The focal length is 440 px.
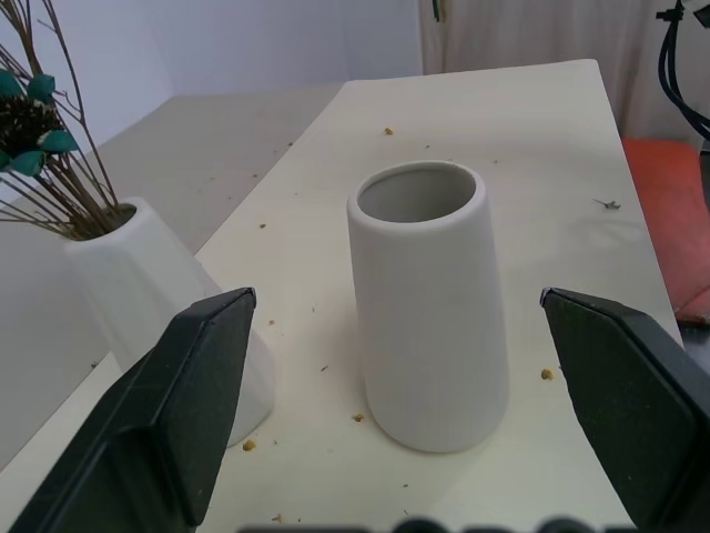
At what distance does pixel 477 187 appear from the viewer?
167mm

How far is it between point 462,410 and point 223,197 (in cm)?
38.7

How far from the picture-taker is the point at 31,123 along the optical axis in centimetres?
15.0

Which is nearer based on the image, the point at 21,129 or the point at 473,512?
the point at 21,129

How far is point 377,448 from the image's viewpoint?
0.759ft

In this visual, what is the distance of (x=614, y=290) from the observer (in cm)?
29.2

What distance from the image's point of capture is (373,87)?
2.366 ft

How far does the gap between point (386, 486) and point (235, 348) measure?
6.28 inches

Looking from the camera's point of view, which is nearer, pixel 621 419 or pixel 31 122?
pixel 621 419

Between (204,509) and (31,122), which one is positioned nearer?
(204,509)

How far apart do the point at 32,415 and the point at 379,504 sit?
0.24 meters

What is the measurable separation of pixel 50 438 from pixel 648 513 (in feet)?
1.06

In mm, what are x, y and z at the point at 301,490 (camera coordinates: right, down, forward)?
(-28, 112, 221)

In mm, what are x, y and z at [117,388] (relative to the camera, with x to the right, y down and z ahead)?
(-36, 18, 64)

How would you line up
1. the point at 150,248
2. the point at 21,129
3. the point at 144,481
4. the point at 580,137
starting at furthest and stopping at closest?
the point at 580,137
the point at 150,248
the point at 21,129
the point at 144,481

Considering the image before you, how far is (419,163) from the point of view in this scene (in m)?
0.19

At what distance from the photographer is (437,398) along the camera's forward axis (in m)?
0.20

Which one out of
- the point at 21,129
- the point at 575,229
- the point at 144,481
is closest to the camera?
the point at 144,481

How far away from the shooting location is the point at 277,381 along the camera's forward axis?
27.7cm

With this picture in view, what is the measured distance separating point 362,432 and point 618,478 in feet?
0.59

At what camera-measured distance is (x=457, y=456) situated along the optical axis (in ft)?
0.72

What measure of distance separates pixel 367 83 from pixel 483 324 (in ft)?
2.14

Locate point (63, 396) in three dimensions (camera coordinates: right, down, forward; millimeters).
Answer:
(-203, 88, 297)
